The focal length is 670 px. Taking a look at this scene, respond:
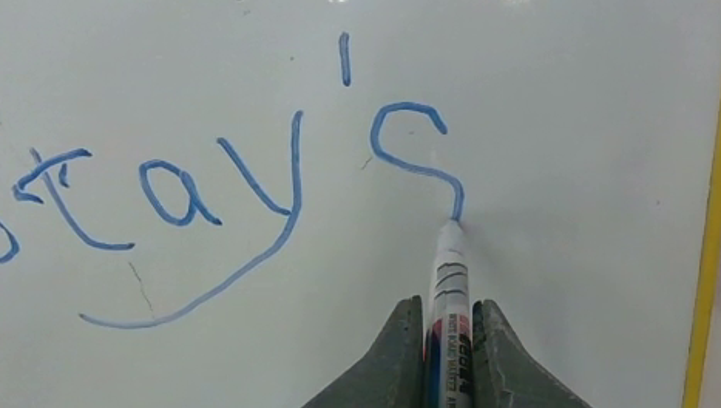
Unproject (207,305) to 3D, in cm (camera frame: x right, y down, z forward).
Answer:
(-5.4, 3.7, 24.9)

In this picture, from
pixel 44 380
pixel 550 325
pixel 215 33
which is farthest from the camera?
pixel 44 380

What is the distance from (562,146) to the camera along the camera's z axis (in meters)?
0.202

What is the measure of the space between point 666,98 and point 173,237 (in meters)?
0.167

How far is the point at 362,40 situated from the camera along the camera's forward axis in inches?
7.67

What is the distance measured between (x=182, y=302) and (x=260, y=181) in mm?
59

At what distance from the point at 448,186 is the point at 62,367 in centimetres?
16.7

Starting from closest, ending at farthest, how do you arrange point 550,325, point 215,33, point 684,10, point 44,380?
point 684,10
point 215,33
point 550,325
point 44,380

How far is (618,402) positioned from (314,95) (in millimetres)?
166

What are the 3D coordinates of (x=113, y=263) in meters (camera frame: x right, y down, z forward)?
(-0.085, 0.021, 0.246)

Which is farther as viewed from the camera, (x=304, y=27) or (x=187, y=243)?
(x=187, y=243)

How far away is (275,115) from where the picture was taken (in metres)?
0.212

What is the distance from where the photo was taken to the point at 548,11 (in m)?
0.183

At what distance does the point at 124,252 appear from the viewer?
0.243 m

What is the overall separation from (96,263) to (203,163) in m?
0.058

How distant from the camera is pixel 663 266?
8.66 inches

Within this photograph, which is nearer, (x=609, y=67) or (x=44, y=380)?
(x=609, y=67)

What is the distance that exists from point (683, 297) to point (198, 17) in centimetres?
18.4

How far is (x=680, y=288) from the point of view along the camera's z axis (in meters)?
0.223

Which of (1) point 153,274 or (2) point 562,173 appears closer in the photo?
(2) point 562,173

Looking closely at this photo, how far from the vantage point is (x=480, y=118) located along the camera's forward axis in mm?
201

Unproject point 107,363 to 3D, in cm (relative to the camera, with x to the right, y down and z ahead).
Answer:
(-9.5, 6.1, 26.7)

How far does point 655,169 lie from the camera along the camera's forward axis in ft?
0.665
